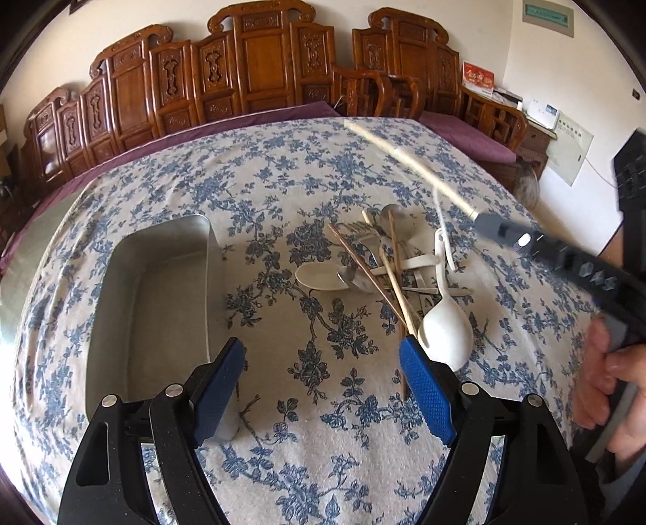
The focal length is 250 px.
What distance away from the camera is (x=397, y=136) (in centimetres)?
50.6

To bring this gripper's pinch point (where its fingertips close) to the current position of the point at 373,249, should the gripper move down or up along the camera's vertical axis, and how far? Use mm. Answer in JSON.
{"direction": "up", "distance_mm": 63}

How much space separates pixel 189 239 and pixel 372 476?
0.28m

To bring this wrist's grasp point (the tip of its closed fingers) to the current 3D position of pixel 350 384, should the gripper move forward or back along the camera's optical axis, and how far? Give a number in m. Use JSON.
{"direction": "forward", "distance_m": 0.052}

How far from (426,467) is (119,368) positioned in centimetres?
27.9

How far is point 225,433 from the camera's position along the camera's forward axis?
0.14 metres

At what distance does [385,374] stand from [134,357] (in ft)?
0.78

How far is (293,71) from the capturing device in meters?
0.90

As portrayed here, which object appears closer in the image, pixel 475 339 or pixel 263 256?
pixel 475 339

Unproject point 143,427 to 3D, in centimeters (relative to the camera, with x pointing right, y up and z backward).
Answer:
(-5.7, -4.9, -5.2)

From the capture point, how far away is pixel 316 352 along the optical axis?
0.656ft

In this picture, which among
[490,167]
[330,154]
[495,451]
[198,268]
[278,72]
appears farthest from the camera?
[278,72]

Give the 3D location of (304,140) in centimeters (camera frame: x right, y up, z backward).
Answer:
(-3.7, 27.8, -46.2)

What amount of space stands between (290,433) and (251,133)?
58.5 cm

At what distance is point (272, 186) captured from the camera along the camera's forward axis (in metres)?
0.35

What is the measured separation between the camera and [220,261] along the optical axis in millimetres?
240

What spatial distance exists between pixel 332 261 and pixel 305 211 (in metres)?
0.09

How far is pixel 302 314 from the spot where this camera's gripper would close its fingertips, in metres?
0.09

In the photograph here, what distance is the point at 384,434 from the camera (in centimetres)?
15.7

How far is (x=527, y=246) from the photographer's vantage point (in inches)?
4.42

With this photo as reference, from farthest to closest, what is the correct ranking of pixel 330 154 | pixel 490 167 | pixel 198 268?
1. pixel 490 167
2. pixel 330 154
3. pixel 198 268

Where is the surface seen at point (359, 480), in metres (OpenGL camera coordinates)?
(0.027, -0.150, -0.134)

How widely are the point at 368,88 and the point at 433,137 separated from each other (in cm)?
37.4

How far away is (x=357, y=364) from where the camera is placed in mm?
194

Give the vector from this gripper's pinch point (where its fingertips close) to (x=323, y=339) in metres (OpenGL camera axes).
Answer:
(0.001, -0.020, -0.076)

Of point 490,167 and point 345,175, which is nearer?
point 345,175

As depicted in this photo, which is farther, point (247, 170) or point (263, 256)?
point (247, 170)
